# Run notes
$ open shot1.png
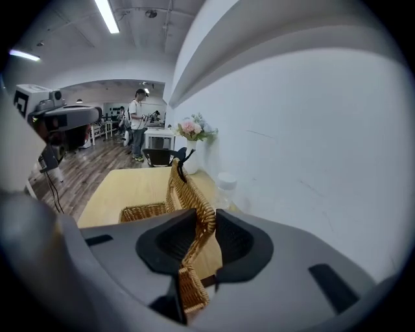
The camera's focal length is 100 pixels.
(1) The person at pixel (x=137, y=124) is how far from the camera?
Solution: 5.6 feet.
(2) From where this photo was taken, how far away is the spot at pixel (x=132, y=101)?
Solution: 4.9 feet.
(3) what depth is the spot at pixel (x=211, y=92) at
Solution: 1.9 feet.
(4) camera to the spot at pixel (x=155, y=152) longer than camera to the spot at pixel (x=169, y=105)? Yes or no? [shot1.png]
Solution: No.
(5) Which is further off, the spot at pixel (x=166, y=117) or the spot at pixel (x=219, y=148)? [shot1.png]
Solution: The spot at pixel (x=166, y=117).
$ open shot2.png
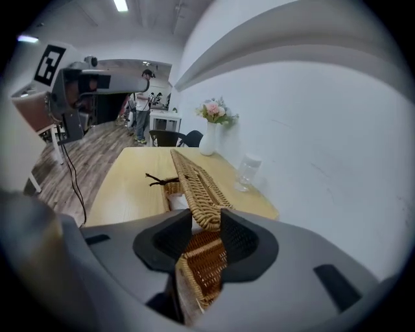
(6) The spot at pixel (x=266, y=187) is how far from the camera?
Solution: 1.2 feet.
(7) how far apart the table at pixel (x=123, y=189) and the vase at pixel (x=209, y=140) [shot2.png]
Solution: 1.6 feet.
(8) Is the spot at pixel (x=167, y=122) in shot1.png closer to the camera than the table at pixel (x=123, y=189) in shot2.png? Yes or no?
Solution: No.
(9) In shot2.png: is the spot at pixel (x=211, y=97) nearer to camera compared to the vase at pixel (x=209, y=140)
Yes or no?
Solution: No.
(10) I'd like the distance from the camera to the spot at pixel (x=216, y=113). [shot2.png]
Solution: 1.5 feet.
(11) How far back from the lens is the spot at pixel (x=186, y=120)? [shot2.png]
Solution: 4.7 feet.
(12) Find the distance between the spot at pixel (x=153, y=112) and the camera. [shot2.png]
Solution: 5.7 feet.
